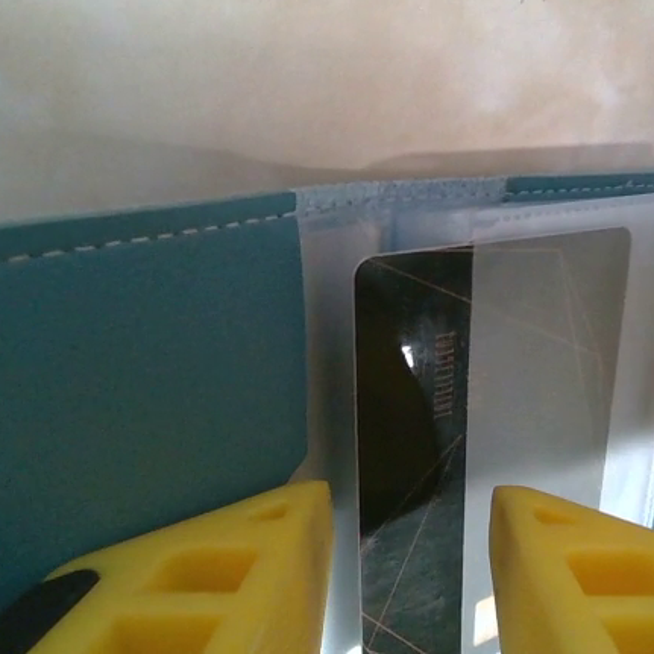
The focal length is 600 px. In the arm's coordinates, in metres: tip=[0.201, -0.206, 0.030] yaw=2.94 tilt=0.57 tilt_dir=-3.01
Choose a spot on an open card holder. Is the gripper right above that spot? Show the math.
Open card holder: at (116, 366)
Spot straight below the gripper: (406, 506)
Gap right in the image ≈ -0.038 m
Gap up in the image ≈ 0.033 m
Image right, in the arm's axes = (cos(yaw), sin(yaw)) = (cos(2.94), sin(2.94)) = (-0.980, 0.200)
Image up, in the arm's axes = (-sin(yaw), cos(yaw)) = (-0.200, -0.980)
Move = gap right × image right + gap up × image up = -0.038 × (-0.980, 0.200) + 0.033 × (-0.200, -0.980) = (0.031, -0.040) m
New position = tip + move = (0.201, -0.206) + (0.031, -0.040) = (0.232, -0.246) m
Distance to move = √(0.031² + (-0.040)²) = 0.051 m
Lined up (within 0.02 m)? 0.051 ≥ 0.02, so no
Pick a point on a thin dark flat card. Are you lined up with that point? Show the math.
Thin dark flat card: at (411, 411)
Spot straight below the gripper: (406, 506)
Gap right in the image ≈ 0.001 m
Gap up in the image ≈ 0.016 m
Image right, in the arm's axes = (cos(yaw), sin(yaw)) = (cos(2.94), sin(2.94)) = (-0.980, 0.200)
Image up, in the arm's axes = (-sin(yaw), cos(yaw)) = (-0.200, -0.980)
Move = gap right × image right + gap up × image up = 0.001 × (-0.980, 0.200) + 0.016 × (-0.200, -0.980) = (-0.004, -0.015) m
New position = tip + move = (0.201, -0.206) + (-0.004, -0.015) = (0.197, -0.221) m
Distance to move = √((-0.004)² + (-0.015)²) = 0.016 m
Lined up (within 0.02 m)? 0.016 < 0.02, so yes
